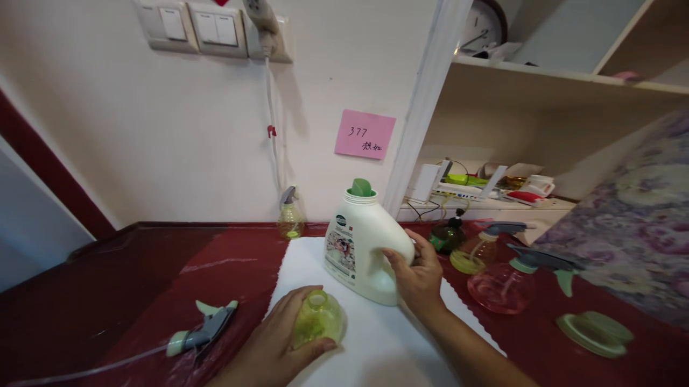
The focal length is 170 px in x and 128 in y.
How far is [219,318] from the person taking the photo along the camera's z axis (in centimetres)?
28.3

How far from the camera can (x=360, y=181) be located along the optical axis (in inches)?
11.22

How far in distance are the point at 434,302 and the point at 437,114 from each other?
1.147 metres

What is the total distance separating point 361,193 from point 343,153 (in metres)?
0.237

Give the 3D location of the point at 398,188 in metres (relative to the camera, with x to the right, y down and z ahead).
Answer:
(0.190, -0.018, 0.539)

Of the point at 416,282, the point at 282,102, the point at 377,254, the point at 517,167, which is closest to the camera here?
the point at 416,282

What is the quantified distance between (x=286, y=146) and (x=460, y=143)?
39.80 inches

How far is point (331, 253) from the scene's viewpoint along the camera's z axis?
354mm

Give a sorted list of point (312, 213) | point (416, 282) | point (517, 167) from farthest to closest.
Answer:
point (517, 167)
point (312, 213)
point (416, 282)

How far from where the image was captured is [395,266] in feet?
0.843

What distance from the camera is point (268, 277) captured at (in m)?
0.367

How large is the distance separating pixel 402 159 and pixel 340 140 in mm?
190

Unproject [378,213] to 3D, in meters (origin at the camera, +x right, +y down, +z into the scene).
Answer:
(0.065, 0.043, 0.277)

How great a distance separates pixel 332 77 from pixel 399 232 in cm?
44.7

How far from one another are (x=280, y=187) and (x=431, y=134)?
98.6 centimetres

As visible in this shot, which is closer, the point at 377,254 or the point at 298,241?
the point at 377,254

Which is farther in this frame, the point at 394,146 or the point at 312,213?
the point at 312,213

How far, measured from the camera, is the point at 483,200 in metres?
0.685

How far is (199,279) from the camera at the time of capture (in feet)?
1.195

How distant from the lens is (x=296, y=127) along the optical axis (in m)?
0.420

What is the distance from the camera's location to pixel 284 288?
342mm

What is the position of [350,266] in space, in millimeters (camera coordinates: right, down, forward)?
(22, 184, 320)

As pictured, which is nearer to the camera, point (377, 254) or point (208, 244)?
point (377, 254)
